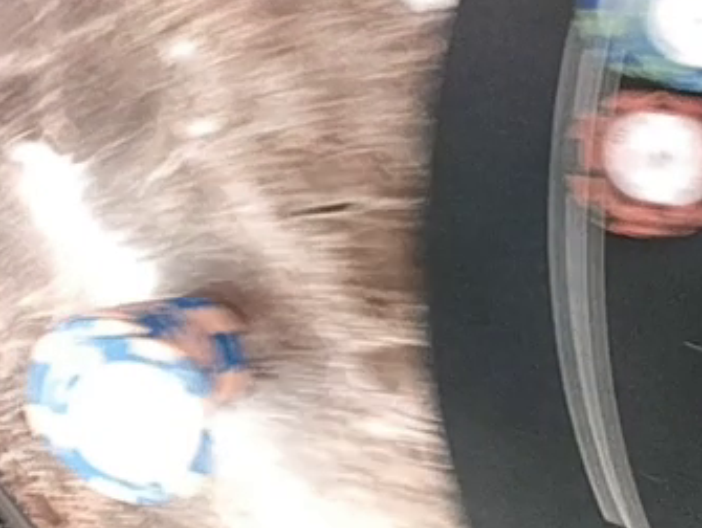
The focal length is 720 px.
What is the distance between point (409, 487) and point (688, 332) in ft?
0.315

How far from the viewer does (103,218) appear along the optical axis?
20.8 cm

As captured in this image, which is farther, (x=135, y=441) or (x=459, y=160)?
(x=459, y=160)

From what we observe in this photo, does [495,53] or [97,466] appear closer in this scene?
[97,466]

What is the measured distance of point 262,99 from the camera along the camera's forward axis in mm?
205

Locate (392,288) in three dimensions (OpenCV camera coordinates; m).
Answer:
(0.012, 0.007, 0.206)

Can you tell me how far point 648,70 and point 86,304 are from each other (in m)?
0.181

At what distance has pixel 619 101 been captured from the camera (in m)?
0.188

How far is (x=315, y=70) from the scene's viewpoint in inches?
8.01

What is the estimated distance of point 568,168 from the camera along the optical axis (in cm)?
19.9

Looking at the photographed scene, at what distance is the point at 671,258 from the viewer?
0.200 meters

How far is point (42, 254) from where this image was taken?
8.26 inches

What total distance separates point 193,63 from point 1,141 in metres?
0.069

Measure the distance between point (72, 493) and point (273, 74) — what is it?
0.483 feet

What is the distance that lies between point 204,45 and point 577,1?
0.112 meters

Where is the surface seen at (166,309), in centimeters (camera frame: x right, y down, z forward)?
(-4.8, 1.2, 18.3)

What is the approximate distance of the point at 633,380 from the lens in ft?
0.663

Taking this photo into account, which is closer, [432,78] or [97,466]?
[97,466]

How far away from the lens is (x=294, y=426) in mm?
209

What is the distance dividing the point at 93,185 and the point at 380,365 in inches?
4.01

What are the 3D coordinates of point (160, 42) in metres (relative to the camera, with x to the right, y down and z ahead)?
(-0.058, -0.067, 0.205)
